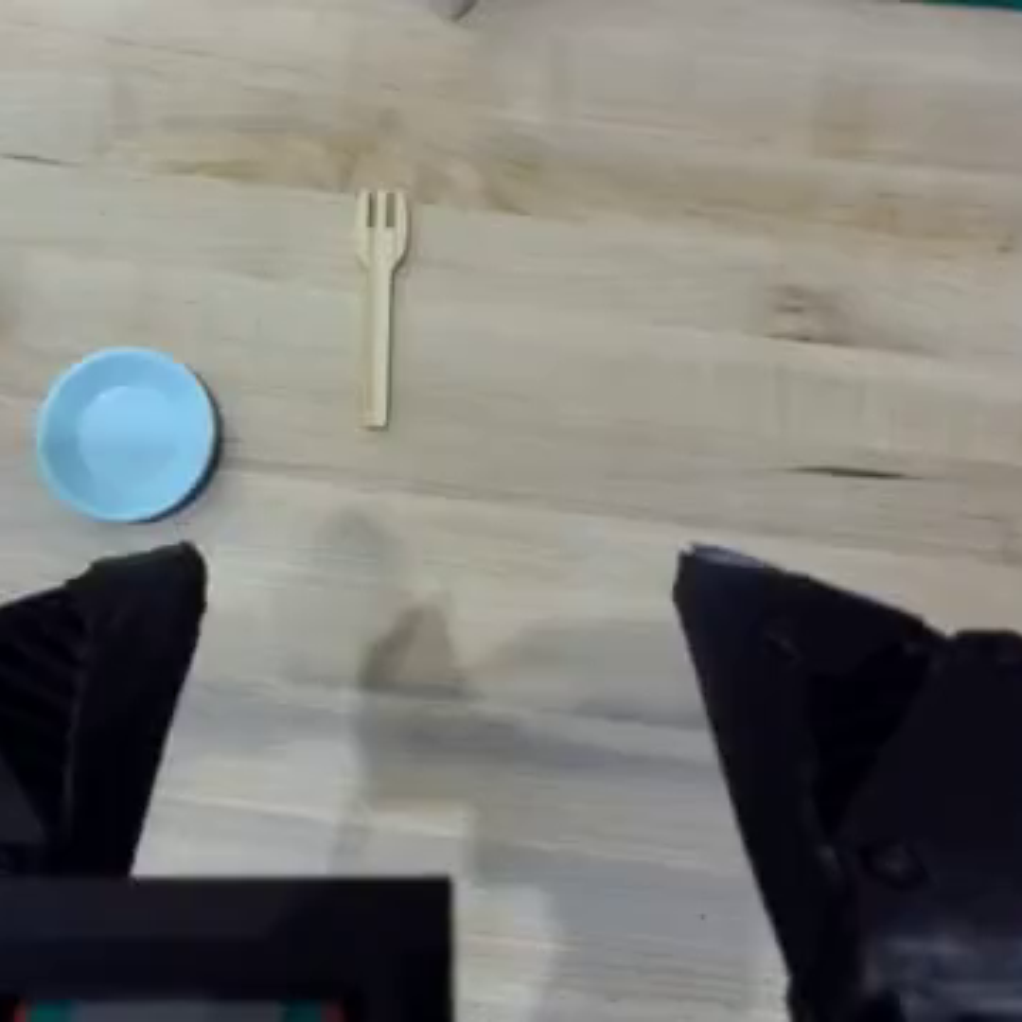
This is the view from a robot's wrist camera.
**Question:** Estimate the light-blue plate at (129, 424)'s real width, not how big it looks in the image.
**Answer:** That'd be about 79 mm.

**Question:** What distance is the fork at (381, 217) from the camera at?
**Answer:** Depth: 479 mm.

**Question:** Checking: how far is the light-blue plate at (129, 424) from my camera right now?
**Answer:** I'd estimate 464 mm.

